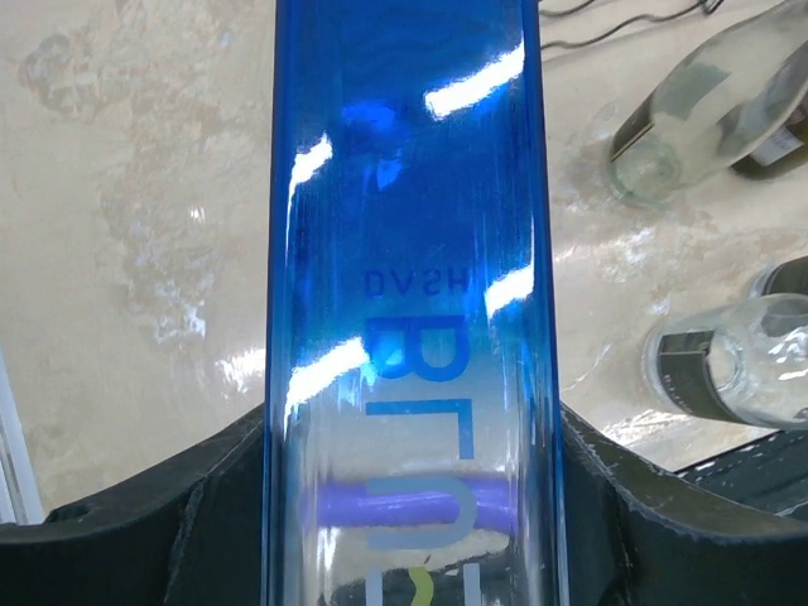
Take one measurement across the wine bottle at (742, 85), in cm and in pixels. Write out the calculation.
Actual size ≈ 7.0 cm
Edges: (706, 43), (777, 125)
Size in the image = √((777 - 706)² + (125 - 43)²) = 108 px
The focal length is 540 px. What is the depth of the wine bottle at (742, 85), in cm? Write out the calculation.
Distance = focal length · actual size / size in the image = 540 · 7.0 / 108 = 35.0 cm
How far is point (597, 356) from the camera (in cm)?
48.4
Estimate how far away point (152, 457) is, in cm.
44.3
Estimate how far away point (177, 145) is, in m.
0.47
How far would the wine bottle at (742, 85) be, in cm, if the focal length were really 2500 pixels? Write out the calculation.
Distance = focal length · actual size / size in the image = 2500 · 7.0 / 108 = 162.0 cm
